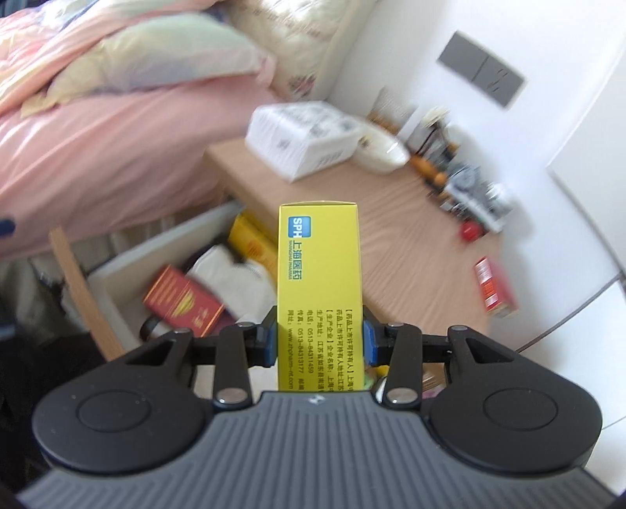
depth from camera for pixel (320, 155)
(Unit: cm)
Approx. 33.2 centimetres

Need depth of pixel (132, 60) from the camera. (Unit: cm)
Approx. 32.0 centimetres

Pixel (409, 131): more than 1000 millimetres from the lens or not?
No

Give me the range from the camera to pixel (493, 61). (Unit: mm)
Approx. 417 millimetres

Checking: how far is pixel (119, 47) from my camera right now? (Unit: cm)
Approx. 30.0 centimetres

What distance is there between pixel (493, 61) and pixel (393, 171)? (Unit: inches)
Approx. 13.4 inches

